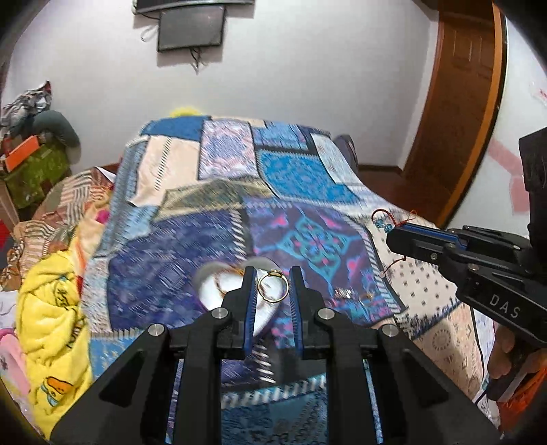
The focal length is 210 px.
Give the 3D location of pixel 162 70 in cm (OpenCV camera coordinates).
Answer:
(-69.3, -92.9, 90.8)

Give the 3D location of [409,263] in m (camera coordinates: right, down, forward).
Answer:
(0.222, 0.071, 0.289)

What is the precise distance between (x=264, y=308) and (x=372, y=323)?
14.8 centimetres

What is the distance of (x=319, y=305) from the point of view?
0.086 metres

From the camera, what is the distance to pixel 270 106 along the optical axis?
4.267 ft

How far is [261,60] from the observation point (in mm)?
1058

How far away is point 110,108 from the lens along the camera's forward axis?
36.23 inches

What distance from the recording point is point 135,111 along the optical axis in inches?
40.08

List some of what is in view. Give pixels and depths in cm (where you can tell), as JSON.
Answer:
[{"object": "yellow blanket", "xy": [51, 308]}, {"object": "patchwork quilt", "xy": [291, 212], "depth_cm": 34.2}, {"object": "gold ring", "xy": [272, 285]}, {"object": "wooden door", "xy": [458, 113]}, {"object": "wall screen", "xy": [191, 27]}]

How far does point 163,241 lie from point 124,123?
1342 mm

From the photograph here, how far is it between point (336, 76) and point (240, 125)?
107.2 centimetres

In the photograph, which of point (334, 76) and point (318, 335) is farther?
point (334, 76)

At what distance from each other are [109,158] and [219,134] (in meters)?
1.148

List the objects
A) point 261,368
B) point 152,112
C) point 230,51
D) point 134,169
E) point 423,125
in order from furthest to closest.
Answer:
point 423,125
point 152,112
point 230,51
point 134,169
point 261,368

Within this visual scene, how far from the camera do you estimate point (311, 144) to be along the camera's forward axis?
0.718 metres

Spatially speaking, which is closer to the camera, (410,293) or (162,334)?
(162,334)

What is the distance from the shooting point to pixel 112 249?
0.876 feet

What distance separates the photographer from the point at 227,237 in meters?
0.285
